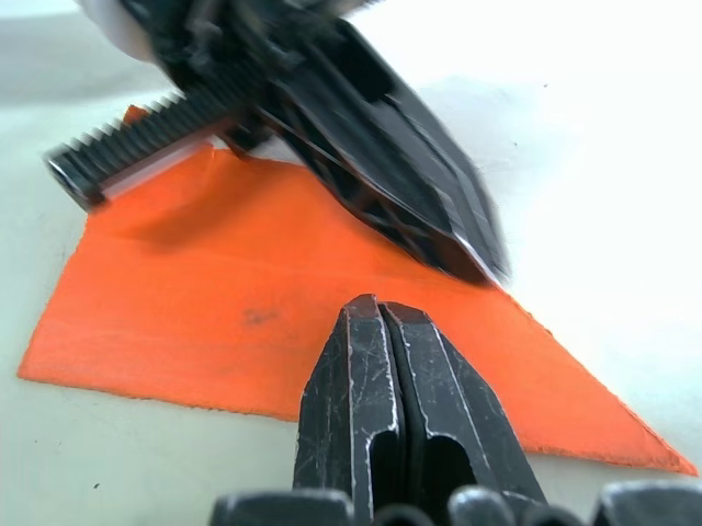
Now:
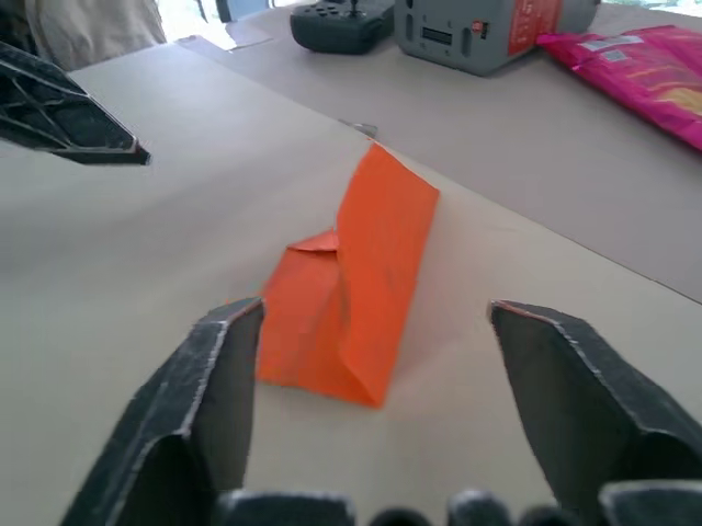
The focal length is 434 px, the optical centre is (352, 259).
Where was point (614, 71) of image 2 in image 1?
out of view
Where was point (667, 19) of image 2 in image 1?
out of view
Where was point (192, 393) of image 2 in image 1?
on the gripper
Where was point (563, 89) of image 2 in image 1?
out of view
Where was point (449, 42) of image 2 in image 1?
out of view
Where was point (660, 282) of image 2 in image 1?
out of view
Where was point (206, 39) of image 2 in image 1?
out of view
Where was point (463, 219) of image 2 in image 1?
out of view
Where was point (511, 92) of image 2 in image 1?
out of view
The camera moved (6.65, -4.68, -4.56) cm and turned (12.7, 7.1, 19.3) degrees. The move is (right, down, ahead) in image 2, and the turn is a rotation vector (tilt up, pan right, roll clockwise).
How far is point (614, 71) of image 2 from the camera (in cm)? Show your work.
In image 1: out of view, so can't triangulate
Depth by eye ≈ 35.9 cm
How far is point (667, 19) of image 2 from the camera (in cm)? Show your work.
In image 1: out of view, so can't triangulate
Depth by eye ≈ 47.4 cm
